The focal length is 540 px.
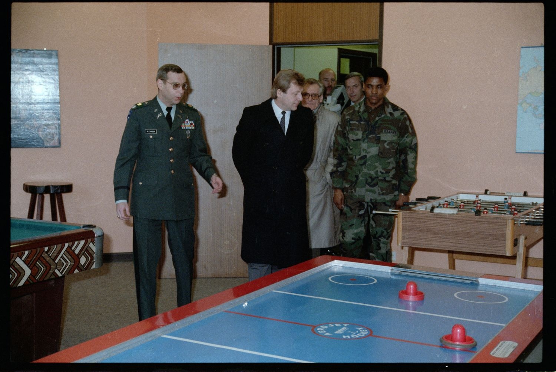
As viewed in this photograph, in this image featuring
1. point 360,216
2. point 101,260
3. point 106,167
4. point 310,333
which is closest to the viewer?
point 310,333

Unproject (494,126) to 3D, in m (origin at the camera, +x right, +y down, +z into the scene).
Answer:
(1.49, -0.41, 3.73)

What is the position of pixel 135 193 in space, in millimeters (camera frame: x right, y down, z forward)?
(-749, 38, 2852)

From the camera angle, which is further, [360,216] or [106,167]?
[106,167]

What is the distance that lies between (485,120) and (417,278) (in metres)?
2.32

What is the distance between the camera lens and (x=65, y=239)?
2020 mm

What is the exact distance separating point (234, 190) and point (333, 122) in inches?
40.8

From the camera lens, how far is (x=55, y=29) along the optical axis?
3.97 meters

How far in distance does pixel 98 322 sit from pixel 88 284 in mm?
837

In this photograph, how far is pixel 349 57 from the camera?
4.39 m

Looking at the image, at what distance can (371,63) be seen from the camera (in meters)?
4.37

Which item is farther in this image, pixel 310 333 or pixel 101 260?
pixel 101 260

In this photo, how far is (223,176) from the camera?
4.21 meters

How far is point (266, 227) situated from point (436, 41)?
204 cm

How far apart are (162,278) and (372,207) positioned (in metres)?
1.76

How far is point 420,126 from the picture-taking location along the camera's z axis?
13.0 ft

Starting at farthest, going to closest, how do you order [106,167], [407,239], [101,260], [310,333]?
1. [106,167]
2. [407,239]
3. [101,260]
4. [310,333]

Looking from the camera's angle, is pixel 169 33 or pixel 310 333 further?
pixel 169 33

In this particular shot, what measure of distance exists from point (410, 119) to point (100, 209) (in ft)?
8.16

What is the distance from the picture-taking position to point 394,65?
401 cm

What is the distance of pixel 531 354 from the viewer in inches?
49.2

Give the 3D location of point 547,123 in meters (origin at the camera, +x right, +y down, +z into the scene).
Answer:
(0.98, -0.23, 1.97)

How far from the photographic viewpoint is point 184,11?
4465 millimetres
